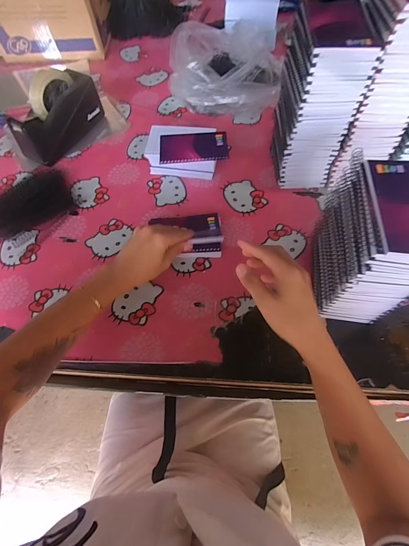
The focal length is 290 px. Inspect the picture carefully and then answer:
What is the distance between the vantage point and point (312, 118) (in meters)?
0.450

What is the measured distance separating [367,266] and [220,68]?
2.143 feet

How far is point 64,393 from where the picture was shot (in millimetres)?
1265

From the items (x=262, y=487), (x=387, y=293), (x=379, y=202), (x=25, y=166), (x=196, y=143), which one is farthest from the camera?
(x=25, y=166)

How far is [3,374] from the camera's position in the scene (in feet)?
1.090

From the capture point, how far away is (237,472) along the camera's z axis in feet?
1.670

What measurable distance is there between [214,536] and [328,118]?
527 millimetres

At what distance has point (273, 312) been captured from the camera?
0.327m

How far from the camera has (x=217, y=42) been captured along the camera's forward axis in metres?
0.716

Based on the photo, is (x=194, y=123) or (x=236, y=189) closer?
(x=236, y=189)

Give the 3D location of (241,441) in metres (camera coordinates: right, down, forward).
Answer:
(0.069, 0.316, 0.548)

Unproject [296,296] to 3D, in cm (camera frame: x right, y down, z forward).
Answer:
(10.2, 2.6, 32.6)

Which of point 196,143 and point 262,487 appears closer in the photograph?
point 262,487

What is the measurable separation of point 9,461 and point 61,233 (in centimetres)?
111.9

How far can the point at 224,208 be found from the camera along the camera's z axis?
57.7cm

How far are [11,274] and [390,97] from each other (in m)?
0.685

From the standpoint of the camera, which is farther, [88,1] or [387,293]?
[88,1]

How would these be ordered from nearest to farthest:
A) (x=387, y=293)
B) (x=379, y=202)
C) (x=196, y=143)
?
1. (x=379, y=202)
2. (x=387, y=293)
3. (x=196, y=143)

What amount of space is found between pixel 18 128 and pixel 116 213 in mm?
266

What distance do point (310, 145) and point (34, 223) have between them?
53.0 cm

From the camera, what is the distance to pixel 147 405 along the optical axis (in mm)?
587

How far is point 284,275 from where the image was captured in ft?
1.091

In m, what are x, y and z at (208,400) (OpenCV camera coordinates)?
(0.009, 0.259, 0.594)
